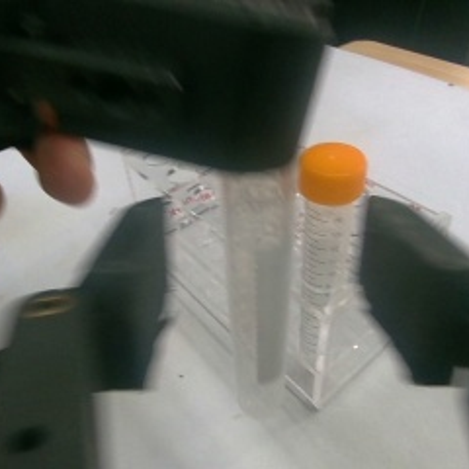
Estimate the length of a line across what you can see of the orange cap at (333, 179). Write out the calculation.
True size ≈ 2.0 cm
Opposite edges: (333, 143), (333, 204)
Size in pixels = 204 - 143 = 61 px
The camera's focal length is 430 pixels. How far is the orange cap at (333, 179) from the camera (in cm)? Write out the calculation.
Depth = focal length * true size / size in pixels = 430 * 2.0 / 61 = 14.1 cm
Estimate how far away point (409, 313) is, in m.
0.101
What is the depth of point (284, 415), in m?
0.195
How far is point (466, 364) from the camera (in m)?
0.094
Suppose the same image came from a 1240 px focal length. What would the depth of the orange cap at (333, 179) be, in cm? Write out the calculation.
Depth = focal length * true size / size in pixels = 1240 * 2.0 / 61 = 40.7 cm
